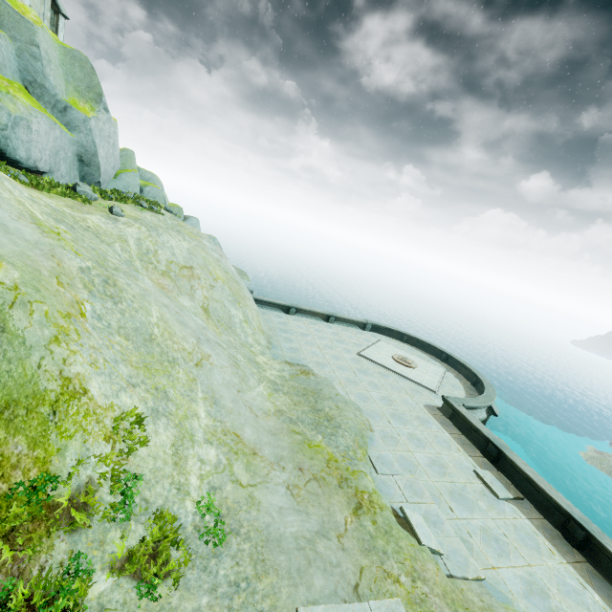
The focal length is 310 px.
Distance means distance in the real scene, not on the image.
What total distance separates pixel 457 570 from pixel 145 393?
963 centimetres

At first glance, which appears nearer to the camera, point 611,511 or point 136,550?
point 136,550

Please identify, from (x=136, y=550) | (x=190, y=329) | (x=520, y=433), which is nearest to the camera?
(x=136, y=550)

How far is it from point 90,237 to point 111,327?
193 inches

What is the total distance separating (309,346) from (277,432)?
33.5 feet

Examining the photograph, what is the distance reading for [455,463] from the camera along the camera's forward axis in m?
13.1

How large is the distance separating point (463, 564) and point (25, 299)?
497 inches

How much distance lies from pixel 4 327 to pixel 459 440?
1723cm

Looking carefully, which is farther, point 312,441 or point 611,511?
point 611,511

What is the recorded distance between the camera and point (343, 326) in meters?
27.6

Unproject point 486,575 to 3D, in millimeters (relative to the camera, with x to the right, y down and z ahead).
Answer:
(5071, 7574, 8609)

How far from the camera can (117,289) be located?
9.10m

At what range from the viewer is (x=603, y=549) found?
32.3ft

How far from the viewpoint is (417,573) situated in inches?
293

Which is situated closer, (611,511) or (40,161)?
(40,161)

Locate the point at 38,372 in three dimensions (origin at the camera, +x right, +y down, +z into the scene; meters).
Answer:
(-5.07, 1.26, 5.80)

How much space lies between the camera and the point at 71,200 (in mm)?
13586

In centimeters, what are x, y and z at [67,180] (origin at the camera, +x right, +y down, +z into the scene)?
(-1278, -674, 1639)

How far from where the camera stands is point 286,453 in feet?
32.5

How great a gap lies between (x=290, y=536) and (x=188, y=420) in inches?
156

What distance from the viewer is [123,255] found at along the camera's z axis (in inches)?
490

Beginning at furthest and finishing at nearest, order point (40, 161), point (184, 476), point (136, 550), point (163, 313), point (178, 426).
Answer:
point (40, 161) > point (163, 313) > point (178, 426) > point (184, 476) > point (136, 550)

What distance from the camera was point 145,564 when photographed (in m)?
5.68
